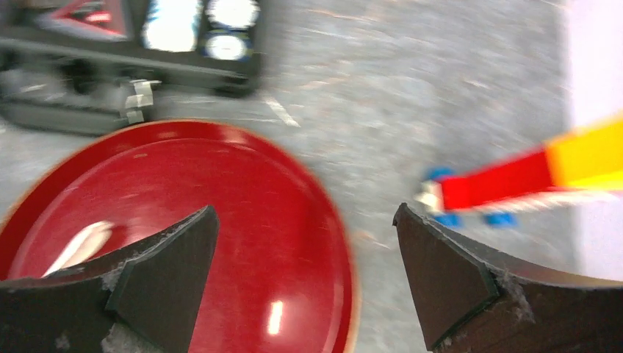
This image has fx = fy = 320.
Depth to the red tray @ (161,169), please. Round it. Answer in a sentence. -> I'd estimate 12 inches.
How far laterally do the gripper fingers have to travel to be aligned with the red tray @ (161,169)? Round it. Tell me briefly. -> From here, 6 inches to the left.
